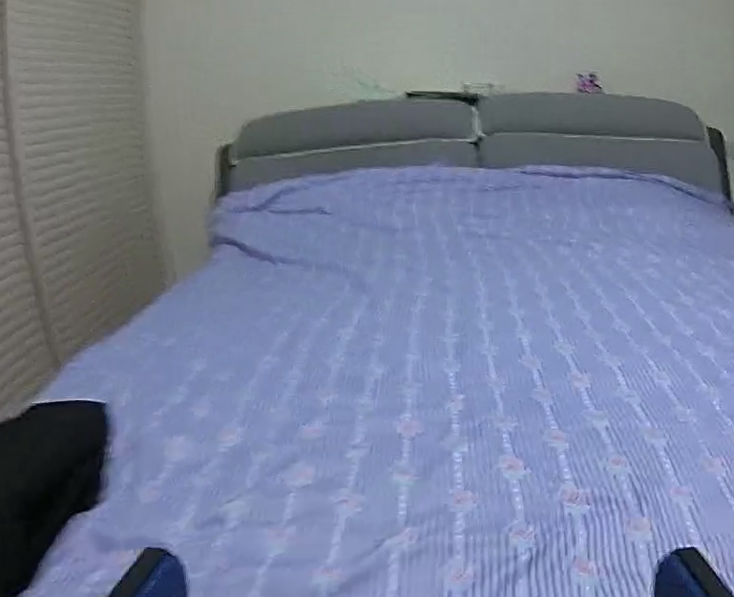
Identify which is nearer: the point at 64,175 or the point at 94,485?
the point at 94,485

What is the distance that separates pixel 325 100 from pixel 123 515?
6.703 feet

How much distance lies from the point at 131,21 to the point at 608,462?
2.539 metres

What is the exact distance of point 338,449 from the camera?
60.5cm

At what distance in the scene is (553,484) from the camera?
1.675 feet

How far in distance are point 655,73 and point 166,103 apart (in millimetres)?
2042

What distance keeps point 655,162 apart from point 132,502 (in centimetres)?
193.8

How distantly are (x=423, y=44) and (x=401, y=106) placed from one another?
13.63 inches

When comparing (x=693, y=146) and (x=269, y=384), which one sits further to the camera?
(x=693, y=146)

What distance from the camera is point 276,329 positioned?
3.179 feet

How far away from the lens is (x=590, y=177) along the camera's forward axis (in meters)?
1.794

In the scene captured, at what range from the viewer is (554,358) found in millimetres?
745

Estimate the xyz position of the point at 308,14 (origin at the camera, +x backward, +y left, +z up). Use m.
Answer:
(-2.204, 0.255, 1.170)

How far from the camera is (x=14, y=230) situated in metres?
1.557

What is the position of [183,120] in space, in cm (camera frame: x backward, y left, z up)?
(-238.9, 79.7, 78.6)

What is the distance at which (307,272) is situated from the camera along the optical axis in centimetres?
129.0

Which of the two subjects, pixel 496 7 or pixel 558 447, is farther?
pixel 496 7

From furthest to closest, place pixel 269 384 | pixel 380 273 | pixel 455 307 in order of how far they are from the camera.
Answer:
pixel 380 273 > pixel 455 307 > pixel 269 384

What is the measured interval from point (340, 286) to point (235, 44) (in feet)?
5.294

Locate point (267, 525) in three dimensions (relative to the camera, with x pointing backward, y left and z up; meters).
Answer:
(-0.492, 0.092, -0.201)

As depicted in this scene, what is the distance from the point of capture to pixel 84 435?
0.597 meters

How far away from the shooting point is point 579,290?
0.999 meters

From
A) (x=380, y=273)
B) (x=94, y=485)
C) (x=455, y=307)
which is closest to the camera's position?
(x=94, y=485)
